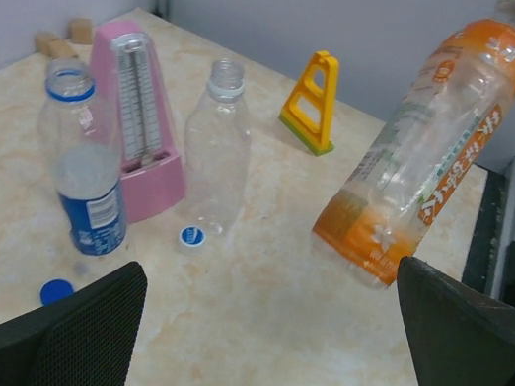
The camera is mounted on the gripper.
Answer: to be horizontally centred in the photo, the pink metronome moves right.
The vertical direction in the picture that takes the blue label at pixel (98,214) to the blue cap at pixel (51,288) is down.
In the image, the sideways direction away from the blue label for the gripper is right.
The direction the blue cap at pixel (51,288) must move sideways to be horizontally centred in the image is right.
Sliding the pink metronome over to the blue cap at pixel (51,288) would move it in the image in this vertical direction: down.
